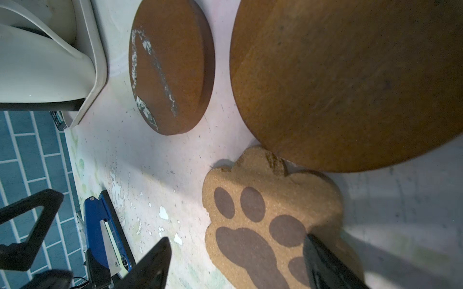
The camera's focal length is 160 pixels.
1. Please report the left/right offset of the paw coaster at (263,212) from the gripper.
About 0.8 inches right.
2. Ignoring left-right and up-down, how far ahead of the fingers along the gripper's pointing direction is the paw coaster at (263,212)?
Around 0.9 inches forward.
